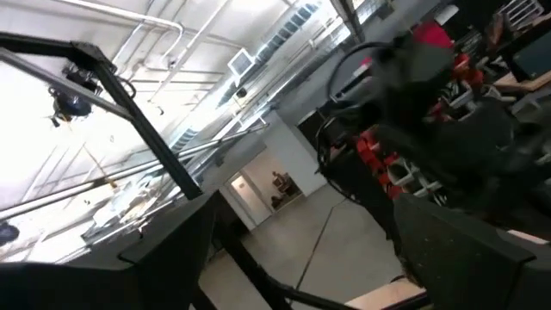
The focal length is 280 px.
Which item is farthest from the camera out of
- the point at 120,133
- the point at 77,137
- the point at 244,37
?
the point at 244,37

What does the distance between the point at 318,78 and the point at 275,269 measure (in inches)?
141.89

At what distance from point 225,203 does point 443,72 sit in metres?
5.420

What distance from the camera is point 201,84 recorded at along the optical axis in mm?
4108

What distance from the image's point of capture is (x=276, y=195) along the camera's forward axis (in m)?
5.526

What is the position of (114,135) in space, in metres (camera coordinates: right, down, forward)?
(-2.005, -0.258, 3.384)

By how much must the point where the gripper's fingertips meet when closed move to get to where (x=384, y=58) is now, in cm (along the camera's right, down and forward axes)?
(9.8, -11.7, 16.8)

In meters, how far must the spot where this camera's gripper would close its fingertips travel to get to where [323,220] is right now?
4.679

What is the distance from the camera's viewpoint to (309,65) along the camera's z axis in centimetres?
519.0

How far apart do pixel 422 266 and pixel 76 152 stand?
3.920 m

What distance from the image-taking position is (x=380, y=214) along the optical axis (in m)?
0.573

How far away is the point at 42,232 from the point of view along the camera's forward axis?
373.4 cm

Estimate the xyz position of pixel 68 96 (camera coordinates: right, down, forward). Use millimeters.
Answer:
(-1770, -507, 2323)

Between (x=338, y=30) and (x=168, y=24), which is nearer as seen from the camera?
(x=168, y=24)

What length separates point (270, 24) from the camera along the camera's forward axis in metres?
4.028

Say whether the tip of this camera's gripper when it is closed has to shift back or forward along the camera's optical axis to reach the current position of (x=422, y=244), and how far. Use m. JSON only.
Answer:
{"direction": "back", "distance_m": 0.022}

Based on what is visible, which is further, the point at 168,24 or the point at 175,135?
the point at 175,135

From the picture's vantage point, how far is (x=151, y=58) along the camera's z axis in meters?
2.974

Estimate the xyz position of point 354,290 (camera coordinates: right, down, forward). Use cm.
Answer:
(67.3, 116.4, 238.8)

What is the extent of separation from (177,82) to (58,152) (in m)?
1.569

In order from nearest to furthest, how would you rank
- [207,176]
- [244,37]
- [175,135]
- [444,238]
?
[444,238], [244,37], [175,135], [207,176]

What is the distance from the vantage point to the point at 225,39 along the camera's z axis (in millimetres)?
3601

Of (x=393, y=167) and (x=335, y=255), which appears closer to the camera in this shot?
(x=393, y=167)

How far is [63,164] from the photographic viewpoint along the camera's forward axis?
3181mm

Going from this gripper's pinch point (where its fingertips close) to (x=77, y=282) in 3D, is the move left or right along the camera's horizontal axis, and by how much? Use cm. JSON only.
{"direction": "left", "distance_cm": 4.2}

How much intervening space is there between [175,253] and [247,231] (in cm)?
569.9

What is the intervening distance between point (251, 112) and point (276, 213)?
2.107 m
